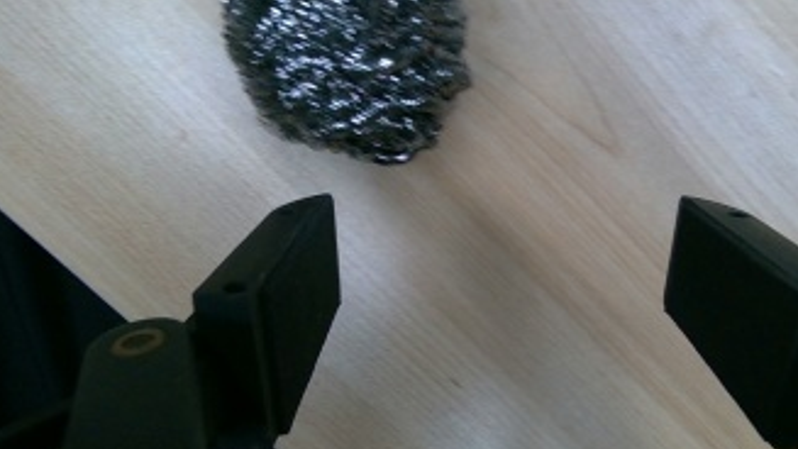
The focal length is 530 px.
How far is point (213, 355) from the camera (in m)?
0.07
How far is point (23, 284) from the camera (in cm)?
15.7
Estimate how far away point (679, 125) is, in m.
0.15
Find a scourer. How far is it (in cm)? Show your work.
Pixel: (345, 18)
Endpoints: (228, 41), (462, 41)
Span in the image = 462 − 228 = 234 px
True span ≈ 4.6 cm
Depth = focal length × true span ÷ span in the image = 530 × 4.6 ÷ 234 = 10.4 cm
